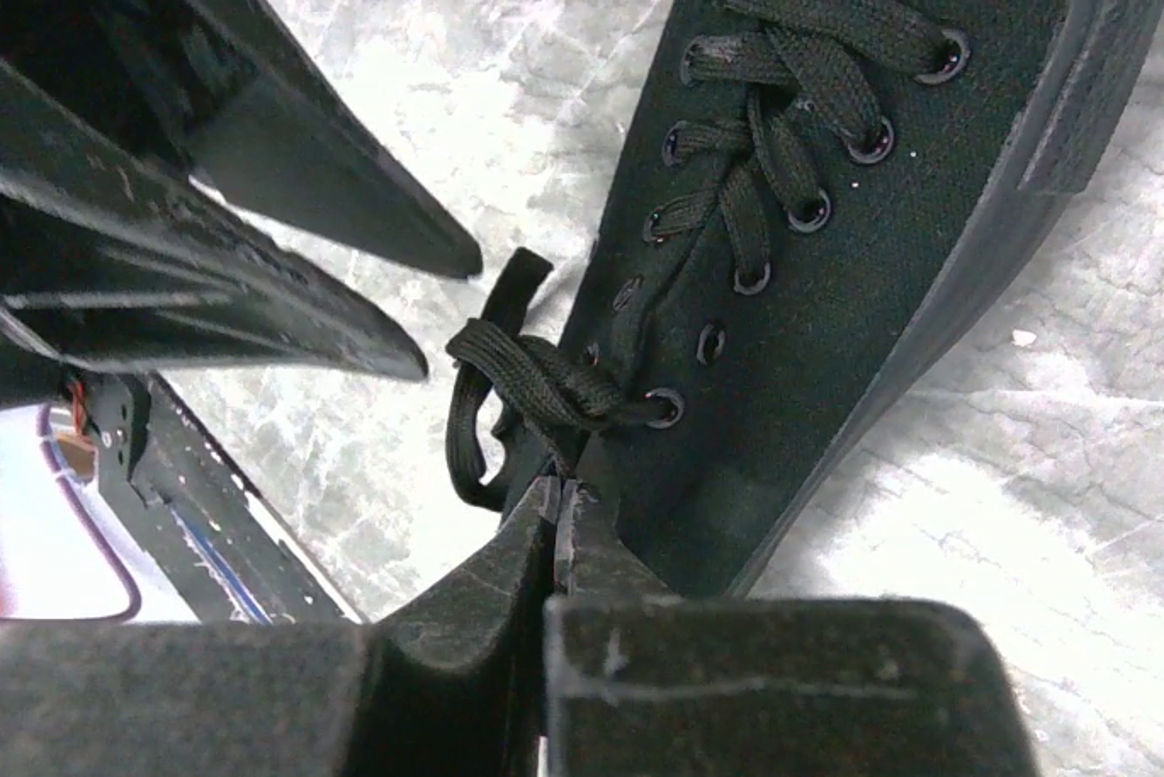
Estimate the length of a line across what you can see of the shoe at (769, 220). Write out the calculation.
Real size ≈ 8.2 cm
Opposite edges: (631, 129), (952, 342)
Size in the image = √((952 - 631)² + (342 - 129)²) = 385 px
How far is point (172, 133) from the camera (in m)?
0.162
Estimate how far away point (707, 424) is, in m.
0.157
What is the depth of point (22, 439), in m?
0.574
